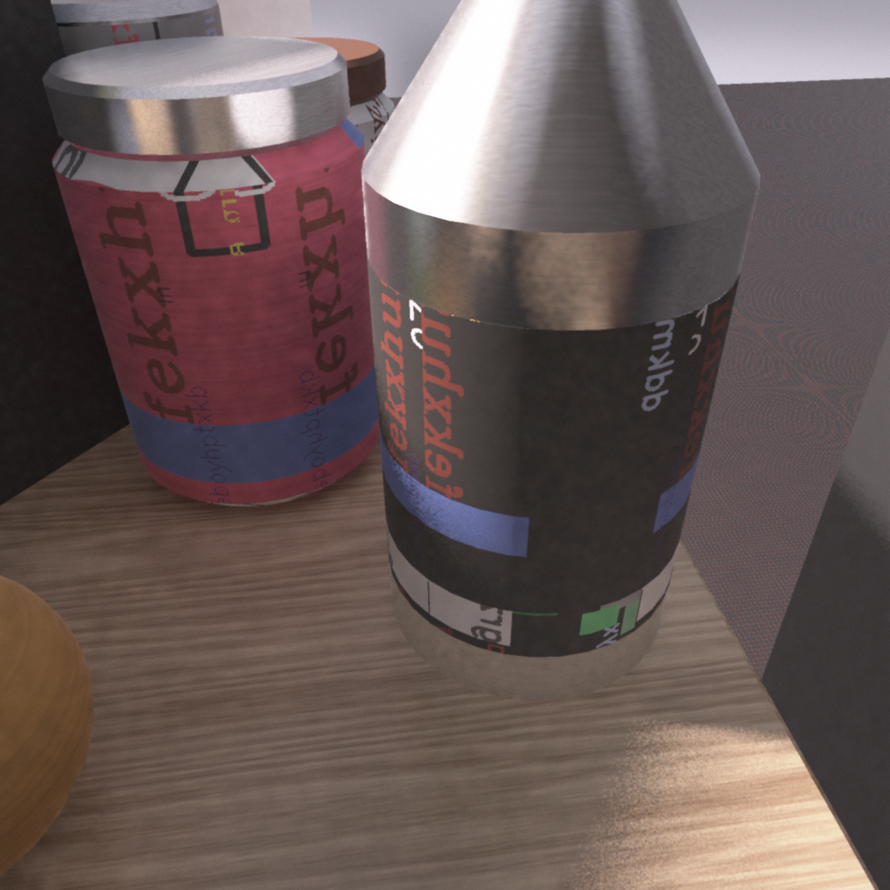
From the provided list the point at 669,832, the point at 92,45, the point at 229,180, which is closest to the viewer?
the point at 669,832

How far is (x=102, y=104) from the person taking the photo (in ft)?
0.530

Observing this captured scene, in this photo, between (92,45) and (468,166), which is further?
(92,45)

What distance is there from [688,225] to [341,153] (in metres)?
0.102

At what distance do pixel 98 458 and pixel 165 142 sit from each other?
0.390 feet

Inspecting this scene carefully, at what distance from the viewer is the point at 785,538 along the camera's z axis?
1.402 meters

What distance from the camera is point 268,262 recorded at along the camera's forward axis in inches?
7.13

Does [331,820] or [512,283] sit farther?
[331,820]

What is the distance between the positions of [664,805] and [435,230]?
0.118 metres

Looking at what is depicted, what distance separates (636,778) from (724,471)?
1501mm

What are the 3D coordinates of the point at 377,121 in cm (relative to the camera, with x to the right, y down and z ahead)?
(-2.5, -11.8, 28.3)

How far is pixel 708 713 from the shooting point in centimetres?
16.9

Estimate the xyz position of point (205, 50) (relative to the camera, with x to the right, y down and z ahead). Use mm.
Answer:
(-60, -99, 195)

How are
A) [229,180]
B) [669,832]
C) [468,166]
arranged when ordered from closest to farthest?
1. [468,166]
2. [669,832]
3. [229,180]

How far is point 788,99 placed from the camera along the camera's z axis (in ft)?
13.851

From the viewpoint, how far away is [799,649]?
0.728m

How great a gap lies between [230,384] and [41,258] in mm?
73

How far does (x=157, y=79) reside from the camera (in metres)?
0.166

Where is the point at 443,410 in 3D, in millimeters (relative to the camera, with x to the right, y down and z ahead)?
(0, -6, 135)

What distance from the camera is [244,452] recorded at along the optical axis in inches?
8.21

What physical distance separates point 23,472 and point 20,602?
10.9cm

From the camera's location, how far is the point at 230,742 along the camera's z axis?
0.540 feet

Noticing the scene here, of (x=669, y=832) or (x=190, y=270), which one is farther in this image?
(x=190, y=270)
